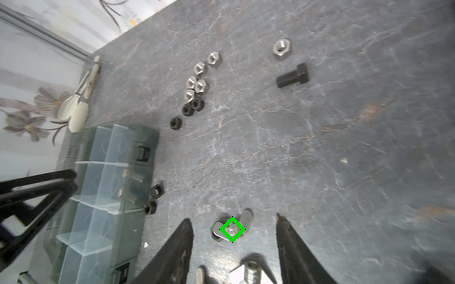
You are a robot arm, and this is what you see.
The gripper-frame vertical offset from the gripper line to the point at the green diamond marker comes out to 0.105 m down.
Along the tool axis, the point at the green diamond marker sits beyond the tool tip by 0.071 m.
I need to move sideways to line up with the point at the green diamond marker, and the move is 0.001 m to the right.
